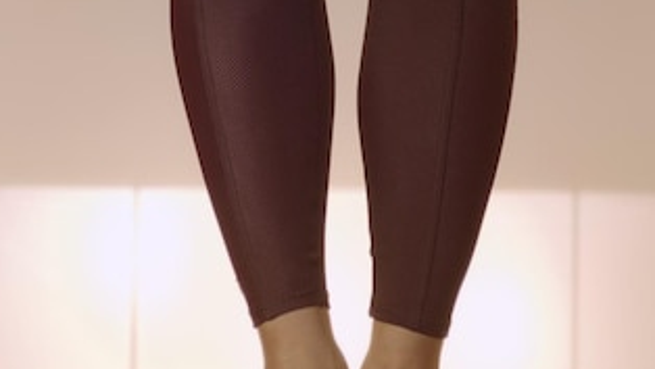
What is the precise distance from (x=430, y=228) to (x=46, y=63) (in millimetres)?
2621

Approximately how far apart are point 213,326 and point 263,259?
6.29 feet

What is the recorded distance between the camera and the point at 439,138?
1.31m

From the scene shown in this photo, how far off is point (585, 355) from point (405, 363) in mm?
1993

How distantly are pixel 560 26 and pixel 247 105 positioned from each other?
2.60 meters

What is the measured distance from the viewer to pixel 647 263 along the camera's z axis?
10.8 feet

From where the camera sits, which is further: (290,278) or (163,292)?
(163,292)

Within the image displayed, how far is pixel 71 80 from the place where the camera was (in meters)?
3.83

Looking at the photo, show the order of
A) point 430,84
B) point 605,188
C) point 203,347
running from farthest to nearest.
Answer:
point 605,188
point 203,347
point 430,84

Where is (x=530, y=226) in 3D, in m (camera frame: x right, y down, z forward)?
(0.35, 0.07, 3.26)

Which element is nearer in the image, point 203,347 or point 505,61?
point 505,61

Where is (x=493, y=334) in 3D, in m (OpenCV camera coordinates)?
(0.29, 0.26, 3.25)

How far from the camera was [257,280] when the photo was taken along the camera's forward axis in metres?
1.33

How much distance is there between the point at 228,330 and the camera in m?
3.22

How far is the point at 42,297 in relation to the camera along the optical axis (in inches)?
127

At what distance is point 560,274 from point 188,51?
6.60 feet

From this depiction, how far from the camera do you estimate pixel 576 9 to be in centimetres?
385

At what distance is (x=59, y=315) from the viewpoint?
322cm

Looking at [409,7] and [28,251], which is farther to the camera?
[28,251]

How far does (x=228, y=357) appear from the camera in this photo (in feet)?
10.6

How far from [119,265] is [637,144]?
1.18 m

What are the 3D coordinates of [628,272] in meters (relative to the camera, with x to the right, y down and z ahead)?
(0.53, 0.15, 3.28)

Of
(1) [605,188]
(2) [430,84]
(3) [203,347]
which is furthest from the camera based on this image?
(1) [605,188]
